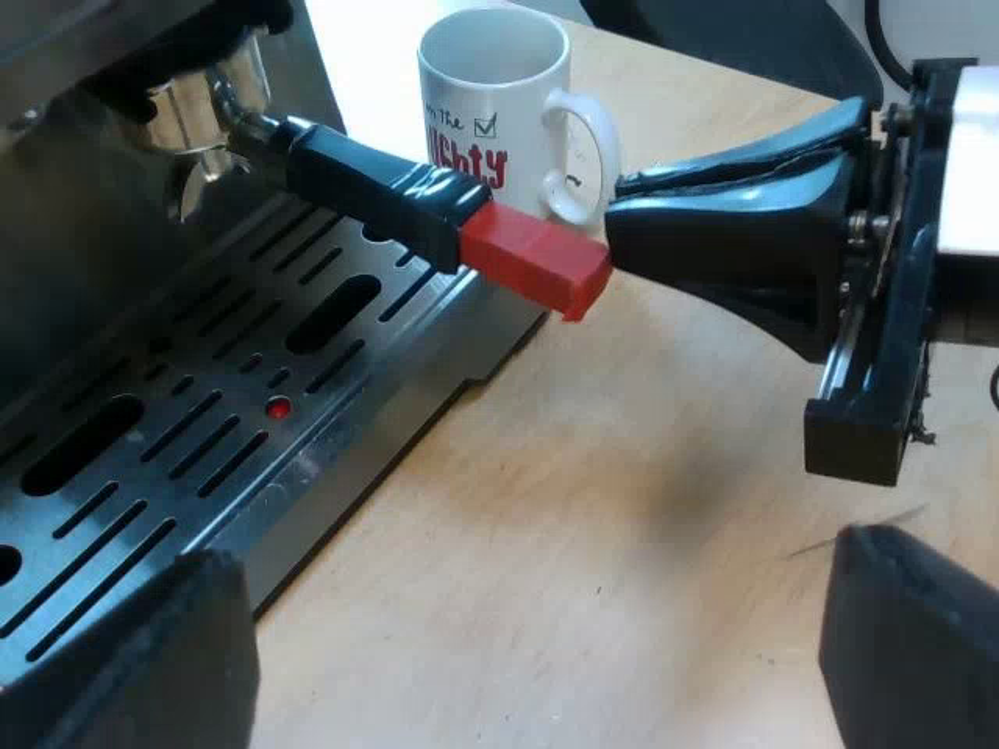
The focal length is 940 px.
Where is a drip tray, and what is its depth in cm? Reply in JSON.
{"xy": [241, 412], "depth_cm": 38.8}
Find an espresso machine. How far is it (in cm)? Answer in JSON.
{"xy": [230, 354], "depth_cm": 40.9}
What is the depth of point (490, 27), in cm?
52.7
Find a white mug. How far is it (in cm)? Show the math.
Position in the image: (494, 63)
Edges: (427, 127), (602, 109)
Span in pixels = sqrt((602 - 427)^2 + (127 - 109)^2) = 176 px
Actual span ≈ 9.6 cm
Distance = focal length * actual span / span in pixels = 940 * 9.6 / 176 = 51.3 cm
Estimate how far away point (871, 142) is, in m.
0.25
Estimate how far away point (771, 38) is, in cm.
106.3
